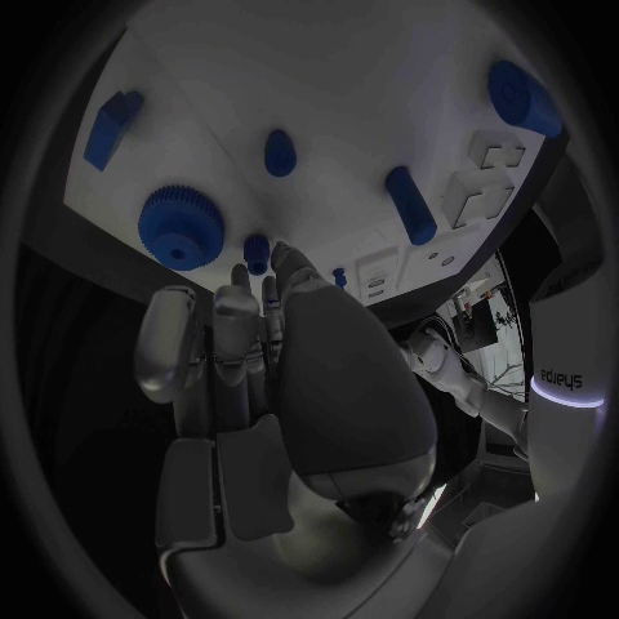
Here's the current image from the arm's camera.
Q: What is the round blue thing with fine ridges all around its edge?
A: It is a large blue gear.
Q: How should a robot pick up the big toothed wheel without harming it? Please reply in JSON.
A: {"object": "large blue gear", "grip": "hold opposite sides of the rim with light, even pressure", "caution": "avoid scraping or knocking the teeth"}
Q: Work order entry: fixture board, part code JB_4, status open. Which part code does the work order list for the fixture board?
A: The work order lists part code JB_4.
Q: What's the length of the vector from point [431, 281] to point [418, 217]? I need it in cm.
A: 27.4
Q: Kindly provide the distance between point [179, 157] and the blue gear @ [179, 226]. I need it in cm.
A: 3.3
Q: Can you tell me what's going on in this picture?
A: A robotic hand reaches toward a pale work surface holding several blue parts, seen through a dim fisheye view with another robot arm in the background.
